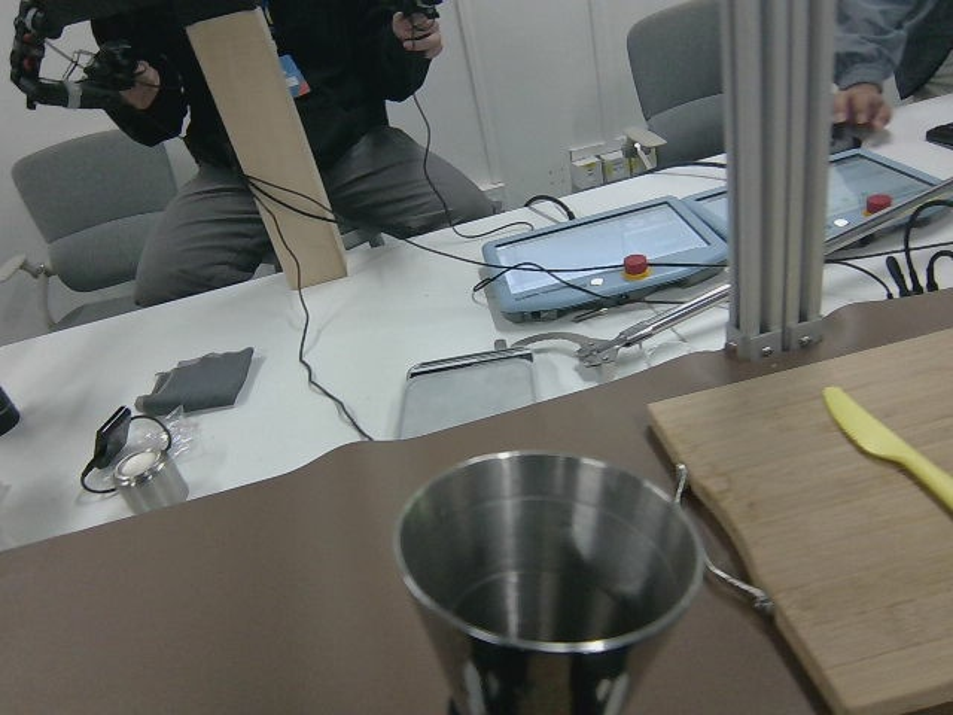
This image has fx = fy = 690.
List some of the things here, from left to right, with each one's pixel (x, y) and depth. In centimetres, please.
1. gray office chair: [94, 200]; 199.4 cm
2. dark gray cloth: [212, 234]; 123.5 cm
3. dark gray cloth: [213, 380]; 85.9 cm
4. wooden plank: [236, 52]; 91.6 cm
5. metal tray: [448, 392]; 70.7 cm
6. metal tongs: [591, 352]; 75.1 cm
7. gray office chair: [673, 52]; 183.8 cm
8. aluminum profile post: [778, 55]; 42.7 cm
9. wooden cutting board: [855, 559]; 36.2 cm
10. yellow plastic knife: [873, 437]; 42.6 cm

